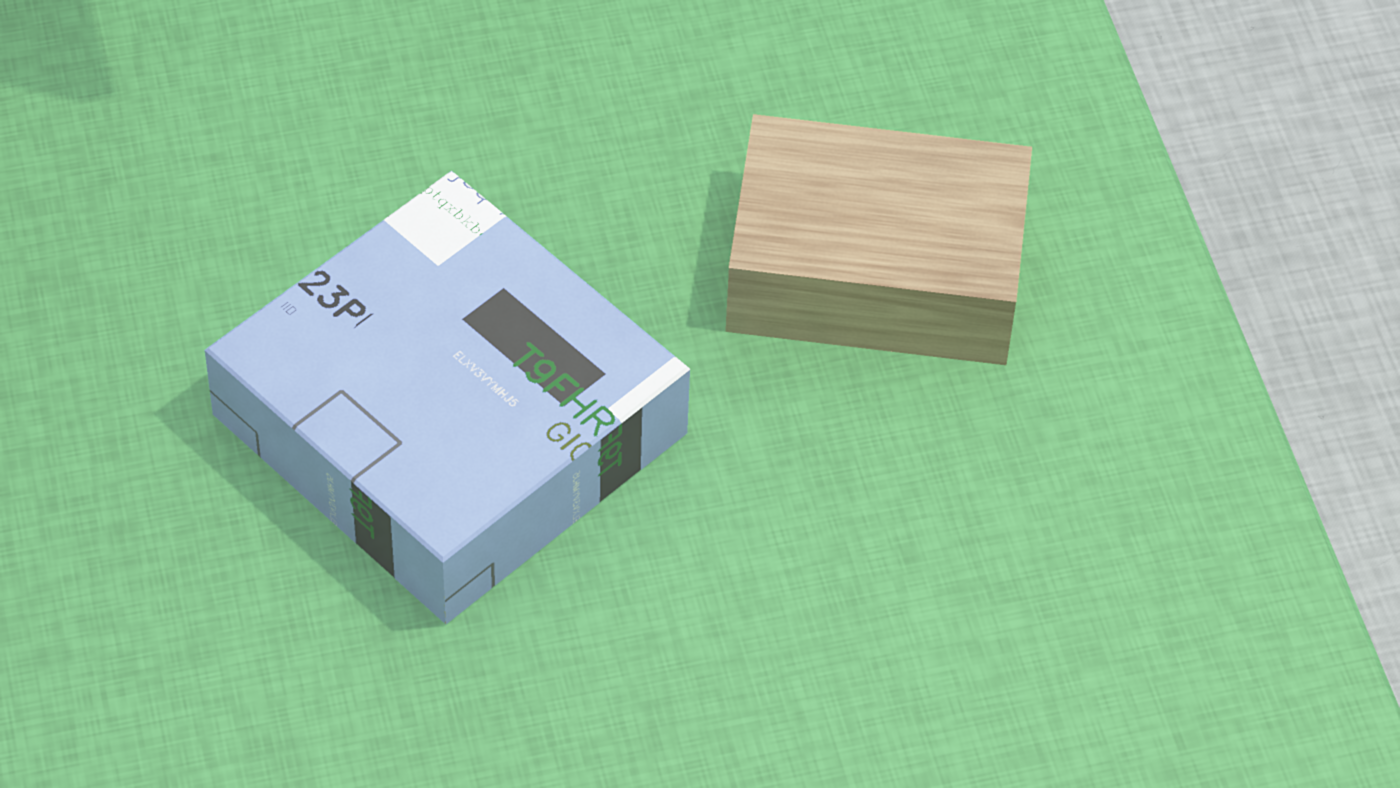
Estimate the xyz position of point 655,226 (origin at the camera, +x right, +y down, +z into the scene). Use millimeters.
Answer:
(-12, -44, 1011)

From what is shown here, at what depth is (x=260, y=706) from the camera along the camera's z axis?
923 millimetres

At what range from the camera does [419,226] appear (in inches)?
38.29

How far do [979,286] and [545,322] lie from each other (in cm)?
10.9

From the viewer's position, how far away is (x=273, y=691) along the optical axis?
3.036 feet

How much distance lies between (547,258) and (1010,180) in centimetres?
12.1

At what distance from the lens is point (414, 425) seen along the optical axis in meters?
0.937

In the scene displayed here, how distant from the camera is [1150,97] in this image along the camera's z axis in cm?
203.2

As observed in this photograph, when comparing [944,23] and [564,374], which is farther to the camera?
[944,23]

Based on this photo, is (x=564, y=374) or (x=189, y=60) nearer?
(x=564, y=374)

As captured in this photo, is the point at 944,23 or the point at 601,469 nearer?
the point at 601,469

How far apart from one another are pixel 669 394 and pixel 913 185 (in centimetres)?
9.0

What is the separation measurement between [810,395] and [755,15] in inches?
5.04

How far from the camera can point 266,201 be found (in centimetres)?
101.3

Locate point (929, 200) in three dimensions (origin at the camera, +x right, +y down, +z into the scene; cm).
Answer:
(5.8, -4.9, 98.4)

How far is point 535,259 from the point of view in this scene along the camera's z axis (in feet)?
3.174

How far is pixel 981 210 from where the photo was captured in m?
0.983
